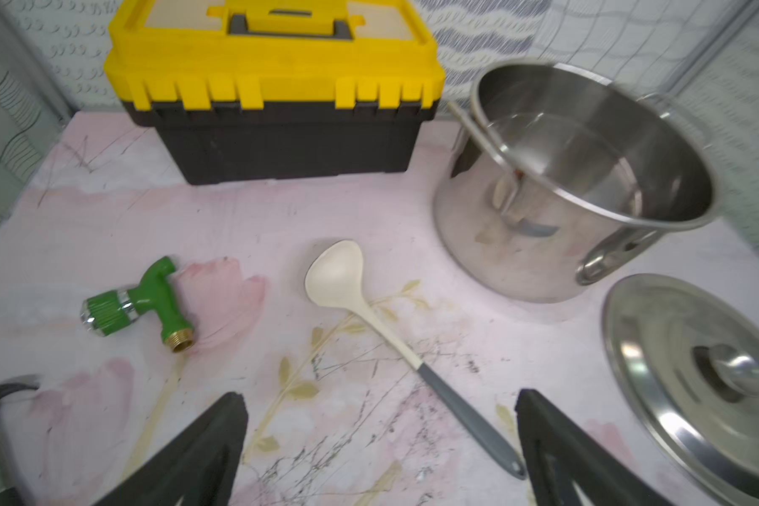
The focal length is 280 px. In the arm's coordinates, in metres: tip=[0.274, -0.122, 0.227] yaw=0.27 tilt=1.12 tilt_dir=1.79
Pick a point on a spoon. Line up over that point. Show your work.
Spoon: pixel (437, 388)
Where the gripper would land: (354, 450)
Offset right in the picture ~ 0.085 m
Offset up in the picture ~ 0.051 m
Picture right, in the arm's axes = (cos(yaw), sin(yaw)) = (cos(0.27), sin(0.27)) = (0.964, 0.267)
Picture up, in the arm's axes = (-sin(yaw), cos(yaw)) = (-0.267, 0.964)
Move = offset right * picture right + offset up * picture up = 0.085 * (0.964, 0.267) + 0.051 * (-0.267, 0.964) = (0.068, 0.072) m
Goal = tip + move = (0.274, -0.122) + (0.068, 0.072) = (0.342, -0.050) m
Distance to move = sqrt(0.068**2 + 0.072**2) = 0.099 m
Lined up before the move (within 0.02 m)? 0.099 >= 0.02, so no
